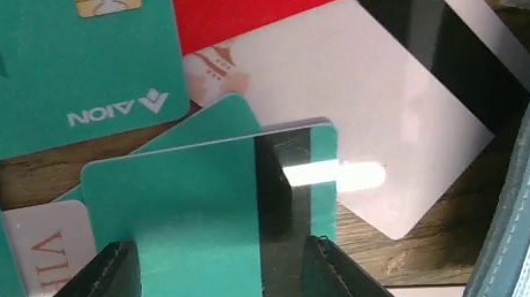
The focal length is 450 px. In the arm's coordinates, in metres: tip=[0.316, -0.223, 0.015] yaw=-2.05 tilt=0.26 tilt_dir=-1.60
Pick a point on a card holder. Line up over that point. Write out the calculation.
Card holder: at (525, 268)
Going straight down, the gripper lands at: (215, 249)
Error right in the picture ≈ 0.071 m
Error up in the picture ≈ -0.007 m
Picture right, in the arm's axes = (cos(yaw), sin(yaw)) = (cos(-2.05), sin(-2.05)) = (-0.461, -0.887)
Picture up, in the arm's axes = (-sin(yaw), cos(yaw)) = (0.887, -0.461)
Move = error right · picture right + error up · picture up = 0.071 · (-0.461, -0.887) + (-0.007) · (0.887, -0.461) = (-0.039, -0.060) m
Target = tip + move = (0.316, -0.223) + (-0.039, -0.060) = (0.277, -0.283) m
Length of the move = √((-0.039)² + (-0.060)²) = 0.072 m
Lined up already (within 0.02 m)? 0.072 ≥ 0.02, so no
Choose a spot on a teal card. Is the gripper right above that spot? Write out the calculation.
Teal card: at (10, 24)
Going straight down, the gripper lands at: (215, 249)
Error right in the picture ≈ -0.035 m
Error up in the picture ≈ 0.052 m
Picture right, in the arm's axes = (cos(yaw), sin(yaw)) = (cos(-2.05), sin(-2.05)) = (-0.461, -0.887)
Picture up, in the arm's axes = (-sin(yaw), cos(yaw)) = (0.887, -0.461)
Move = error right · picture right + error up · picture up = -0.035 · (-0.461, -0.887) + 0.052 · (0.887, -0.461) = (0.062, 0.007) m
Target = tip + move = (0.316, -0.223) + (0.062, 0.007) = (0.378, -0.216) m
Length of the move = √(0.062² + 0.007²) = 0.062 m
Lined up (within 0.02 m)? 0.062 ≥ 0.02, so no
